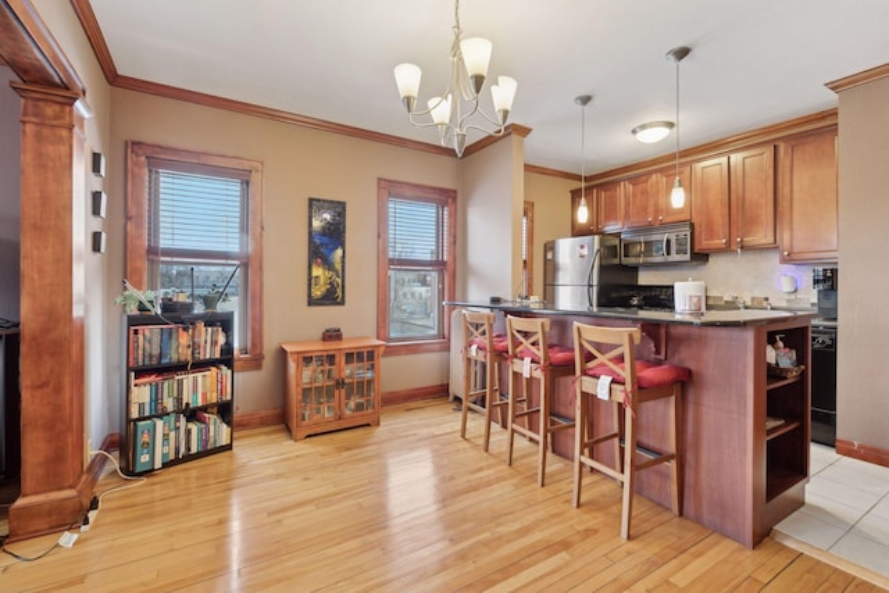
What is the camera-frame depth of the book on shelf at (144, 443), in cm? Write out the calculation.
Edges: (143, 420), (143, 472)
Actual size across the line of sight ≈ 33.2 cm
Size in pixels = 472 - 420 = 52 px
Focal length ≈ 410 px
Distance from the camera = focal length × actual size / size in pixels = 410 × 33.2 / 52 = 261.8 cm
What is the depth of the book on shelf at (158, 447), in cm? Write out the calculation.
Edges: (157, 418), (158, 468)
Actual size across the line of sight ≈ 32.9 cm
Size in pixels = √((158 - 157)² + (468 - 418)²) = 50 px
Distance from the camera = focal length × actual size / size in pixels = 410 × 32.9 / 50 = 269.8 cm
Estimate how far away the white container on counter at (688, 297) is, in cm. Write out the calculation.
Edges: (689, 280), (689, 314)
Actual size across the line of sight ≈ 17.8 cm
Size in pixels = 314 - 280 = 34 px
Distance from the camera = focal length × actual size / size in pixels = 410 × 17.8 / 34 = 214.6 cm
